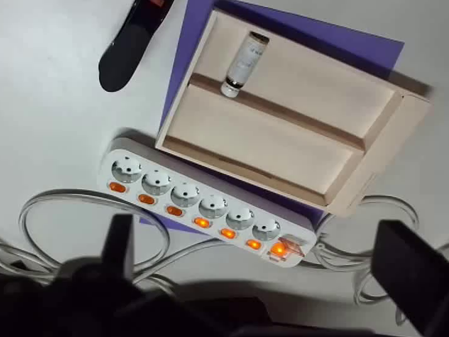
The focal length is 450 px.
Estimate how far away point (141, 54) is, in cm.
49.2
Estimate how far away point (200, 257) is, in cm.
69.7
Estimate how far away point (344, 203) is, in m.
0.619
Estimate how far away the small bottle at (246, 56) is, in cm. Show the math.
Real size ≈ 7.9 cm
Opposite edges: (226, 96), (259, 34)
Apparent size = sqrt((259 - 226)^2 + (96 - 34)^2) = 70 px
Depth = focal length * real size / apparent size = 450 * 7.9 / 70 = 50.8 cm
